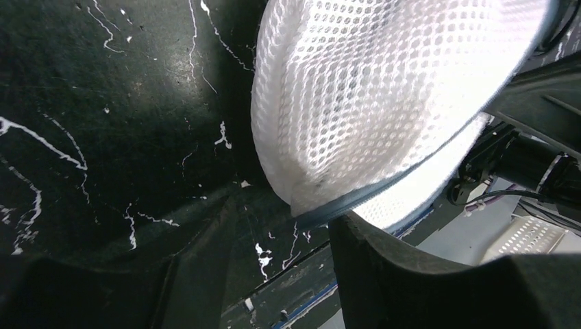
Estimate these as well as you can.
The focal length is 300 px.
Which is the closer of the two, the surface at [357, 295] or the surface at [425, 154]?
The surface at [357, 295]

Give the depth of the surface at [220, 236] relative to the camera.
116 mm

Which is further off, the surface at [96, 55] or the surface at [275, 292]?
The surface at [275, 292]

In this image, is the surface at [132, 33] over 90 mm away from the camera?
Yes

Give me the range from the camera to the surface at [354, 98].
114 mm

